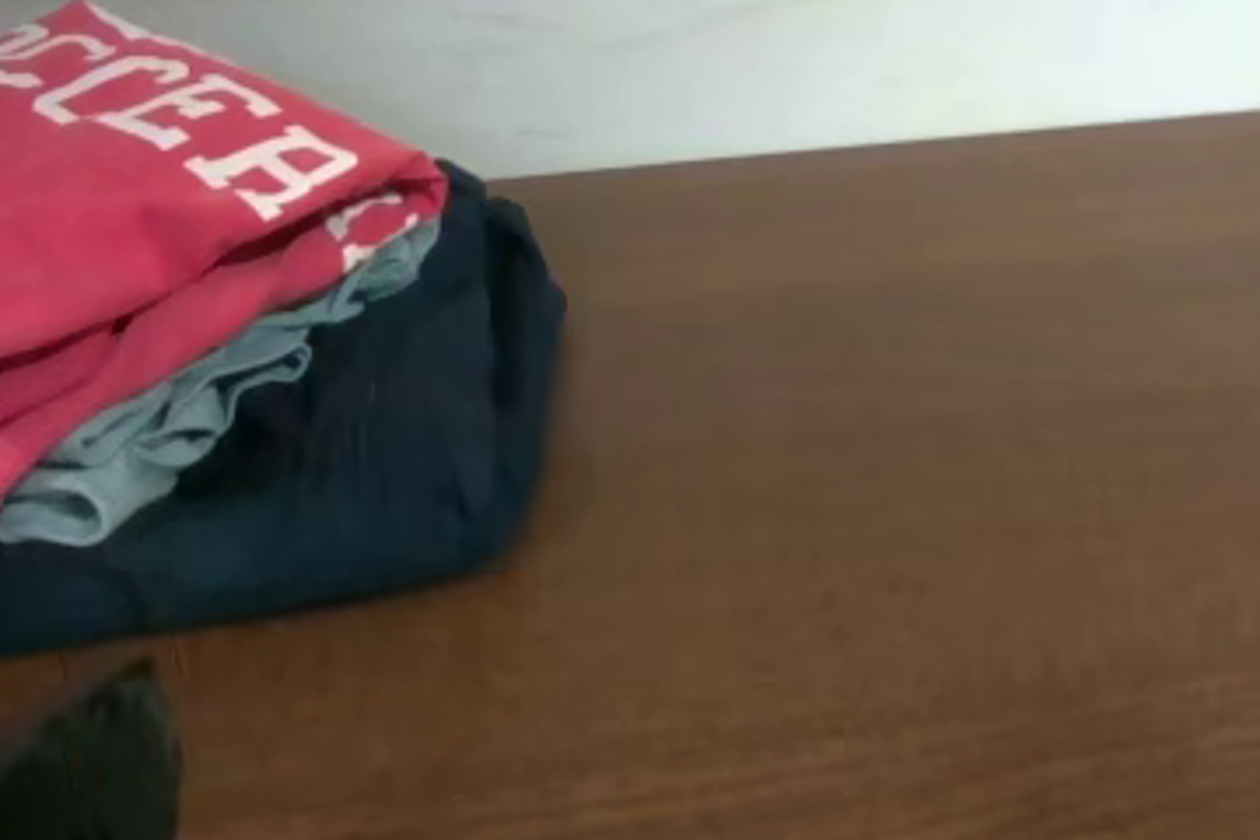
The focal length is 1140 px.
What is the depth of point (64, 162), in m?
0.34
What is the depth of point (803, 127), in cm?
63.0
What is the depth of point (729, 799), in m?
0.28
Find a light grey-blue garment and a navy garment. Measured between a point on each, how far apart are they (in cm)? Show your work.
Light grey-blue garment: at (113, 467), depth ≈ 31.6 cm
Navy garment: at (355, 498), depth ≈ 33.5 cm
Difference in the image plane ≈ 6.3 cm
Depth difference = 33.5 - 31.6 = 1.9 cm
Distance = √(difference in the image plane² + depth difference²) = √(6.3² + 1.9²) = 6.6 cm
